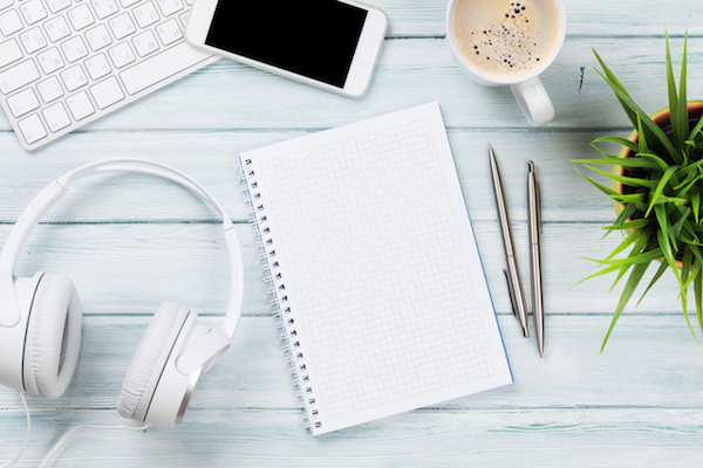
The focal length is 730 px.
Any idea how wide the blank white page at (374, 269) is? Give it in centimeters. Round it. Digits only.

15

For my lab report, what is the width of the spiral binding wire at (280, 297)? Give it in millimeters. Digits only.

12

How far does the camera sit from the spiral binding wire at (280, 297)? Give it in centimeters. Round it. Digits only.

53

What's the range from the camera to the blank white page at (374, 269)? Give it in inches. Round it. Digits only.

21

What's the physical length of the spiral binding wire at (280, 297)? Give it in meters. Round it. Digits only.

0.20

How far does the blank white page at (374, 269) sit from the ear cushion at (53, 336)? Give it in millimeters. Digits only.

224

